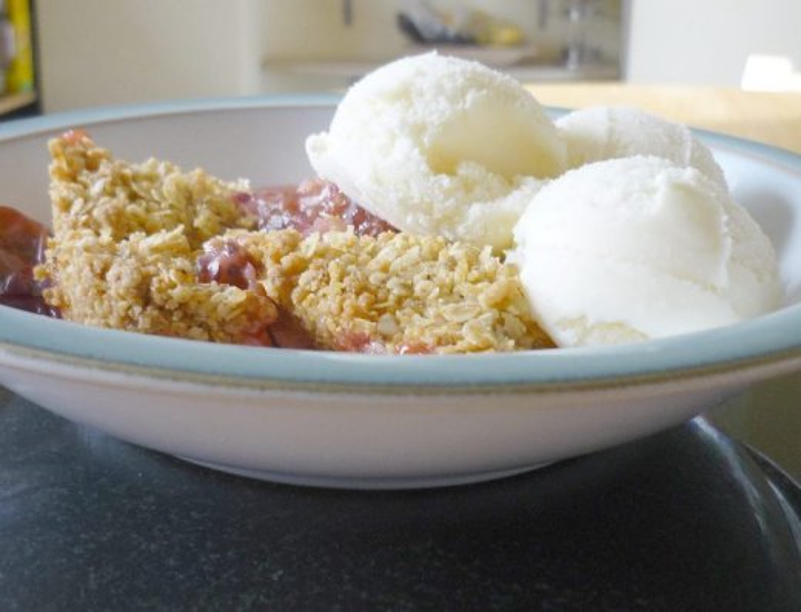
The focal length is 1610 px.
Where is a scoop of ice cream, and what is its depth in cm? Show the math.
Pixel: (640, 255)
Edge pixels: (516, 248), (775, 261)
Apparent size = sqrt((775 - 516)^2 + (261 - 248)^2) = 259 px
True size: about 5.8 cm
Depth = focal length * true size / apparent size = 1610 * 5.8 / 259 = 36.1 cm
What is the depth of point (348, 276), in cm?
36.3
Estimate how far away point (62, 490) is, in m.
0.342
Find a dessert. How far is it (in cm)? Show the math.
Pixel: (265, 272)
Edge pixels: (53, 221), (538, 327)
Apparent size = sqrt((538 - 53)^2 + (327 - 221)^2) = 496 px
True size: about 11.4 cm
Depth = focal length * true size / apparent size = 1610 * 11.4 / 496 = 37.0 cm
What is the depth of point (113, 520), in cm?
33.1
